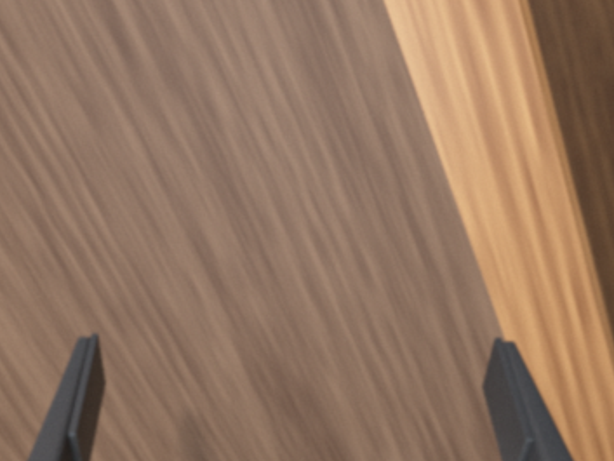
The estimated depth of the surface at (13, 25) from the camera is 162 mm.
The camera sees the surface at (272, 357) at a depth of 195 mm.
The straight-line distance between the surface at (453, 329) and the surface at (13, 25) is 116 mm.
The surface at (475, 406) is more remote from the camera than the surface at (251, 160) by 27 mm.
